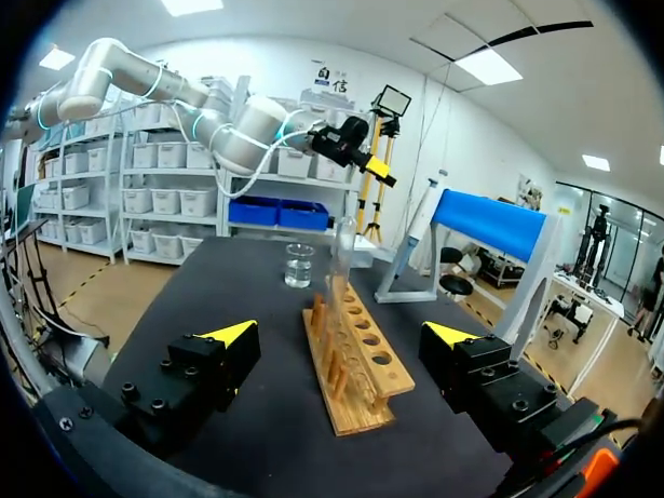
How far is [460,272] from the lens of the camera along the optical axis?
2.132m

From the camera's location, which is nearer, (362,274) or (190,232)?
(362,274)

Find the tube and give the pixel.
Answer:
[343,255]

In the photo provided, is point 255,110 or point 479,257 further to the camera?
point 479,257

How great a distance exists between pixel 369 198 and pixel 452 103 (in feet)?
6.160

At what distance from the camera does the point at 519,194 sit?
305.2 centimetres

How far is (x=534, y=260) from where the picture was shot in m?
0.186

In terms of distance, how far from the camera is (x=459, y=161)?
2.613 m

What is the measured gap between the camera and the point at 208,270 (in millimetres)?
500

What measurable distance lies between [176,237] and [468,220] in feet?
7.052

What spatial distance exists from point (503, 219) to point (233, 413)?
1.379 ft

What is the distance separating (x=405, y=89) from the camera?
214.9cm

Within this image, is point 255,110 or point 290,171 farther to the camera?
point 290,171

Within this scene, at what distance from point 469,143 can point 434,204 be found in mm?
3122

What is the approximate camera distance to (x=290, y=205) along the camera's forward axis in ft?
7.278

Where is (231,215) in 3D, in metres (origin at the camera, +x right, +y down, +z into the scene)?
(-0.828, -0.272, 1.737)

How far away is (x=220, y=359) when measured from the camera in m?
0.064

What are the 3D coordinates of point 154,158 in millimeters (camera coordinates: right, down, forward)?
(-1680, -835, 1533)
